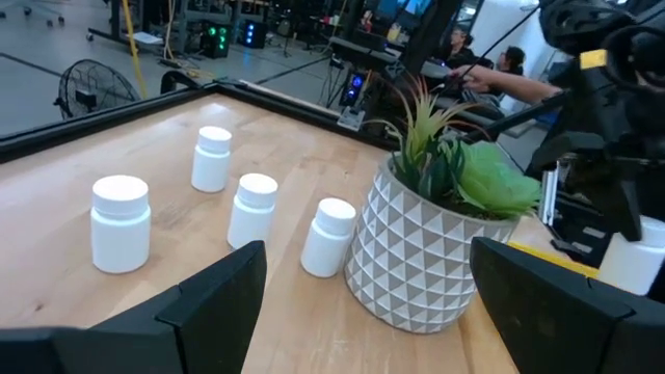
(1) Work out how far left or right the white faceted pot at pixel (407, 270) is from the claw.
Solution: Roughly 4.9 cm right.
(2) Estimate how far the bottle at pixel (121, 213) sits to the left or right of the gripper tips.
Solution: Close to 16.7 cm left.
(3) Operator check: the potted plant left or right of TCP?
Solution: I'm going with right.
